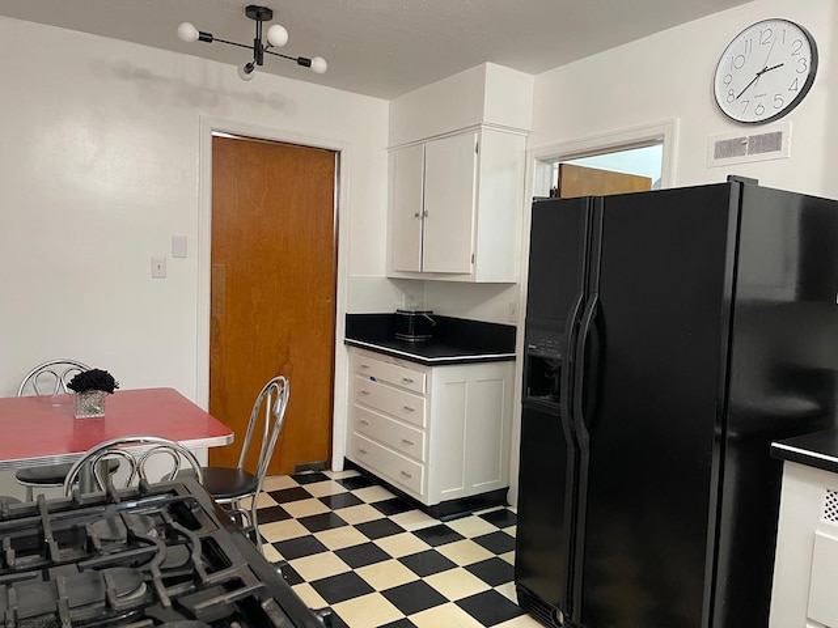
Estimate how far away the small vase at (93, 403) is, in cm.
232.0
